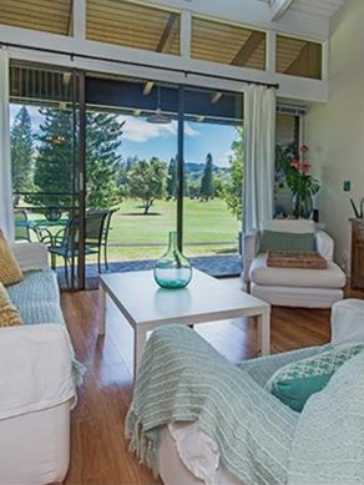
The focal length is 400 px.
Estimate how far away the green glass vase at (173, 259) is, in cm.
262.1
